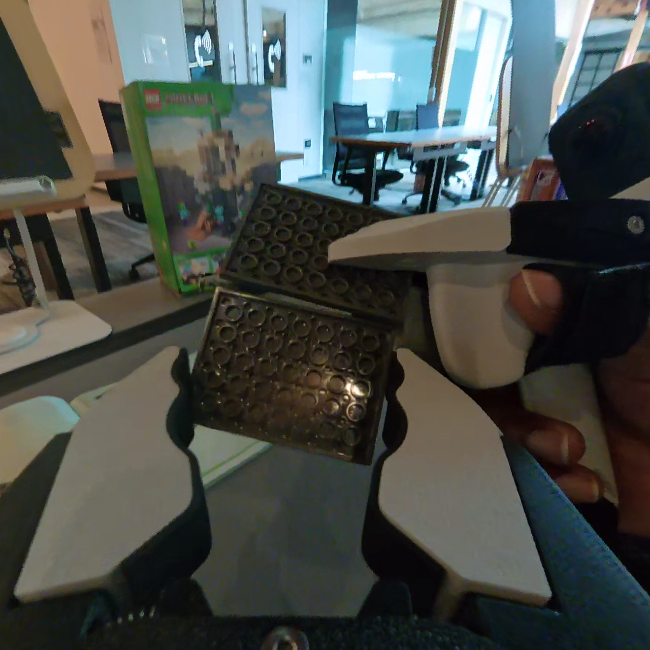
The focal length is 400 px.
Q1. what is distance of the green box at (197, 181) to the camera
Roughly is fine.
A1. 58 centimetres

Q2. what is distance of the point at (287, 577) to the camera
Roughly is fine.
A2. 22 centimetres

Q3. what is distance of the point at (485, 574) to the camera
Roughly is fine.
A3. 6 centimetres

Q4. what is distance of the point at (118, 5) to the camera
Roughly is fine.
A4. 409 centimetres

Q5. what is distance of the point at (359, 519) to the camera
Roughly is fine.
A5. 26 centimetres

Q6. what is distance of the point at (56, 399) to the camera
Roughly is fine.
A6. 34 centimetres

